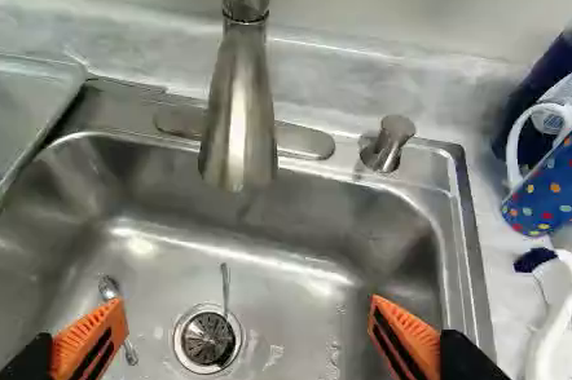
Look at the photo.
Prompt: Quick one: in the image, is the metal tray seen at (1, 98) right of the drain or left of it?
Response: Left

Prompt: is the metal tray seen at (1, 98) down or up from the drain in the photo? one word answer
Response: Up

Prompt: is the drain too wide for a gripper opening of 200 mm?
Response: No

